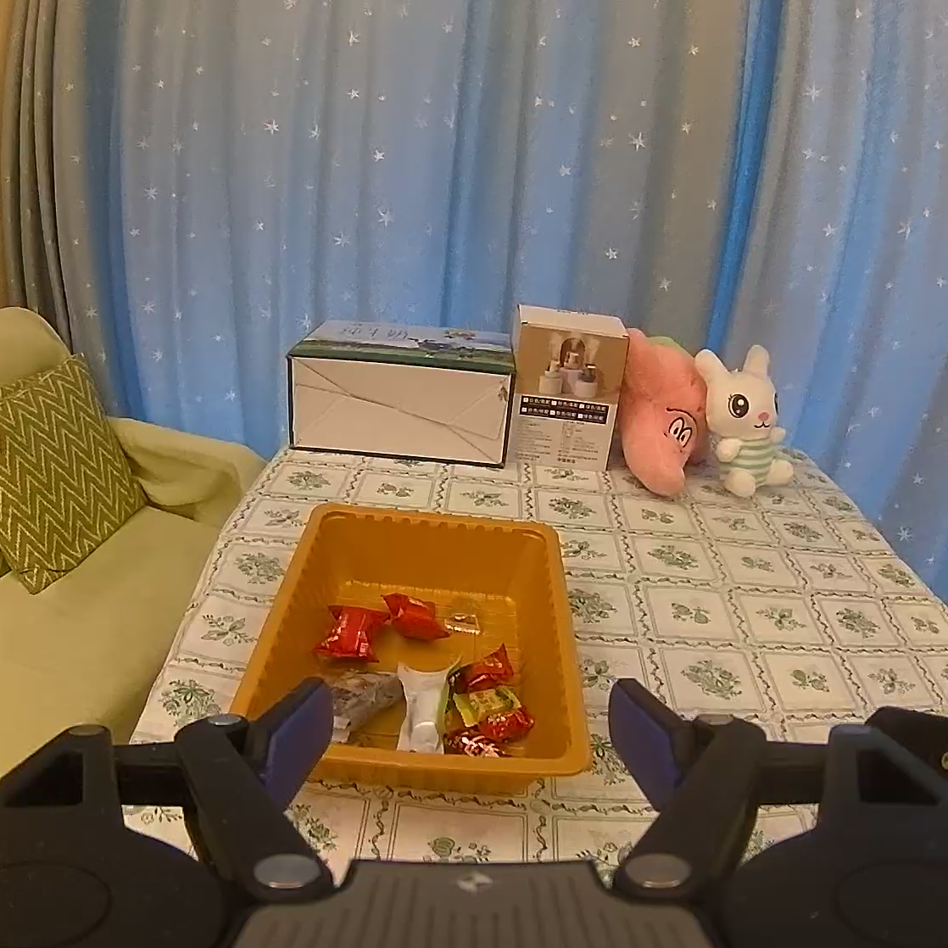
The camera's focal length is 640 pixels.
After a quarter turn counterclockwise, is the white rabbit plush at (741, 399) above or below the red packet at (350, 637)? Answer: above
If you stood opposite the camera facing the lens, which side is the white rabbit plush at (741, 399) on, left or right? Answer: left
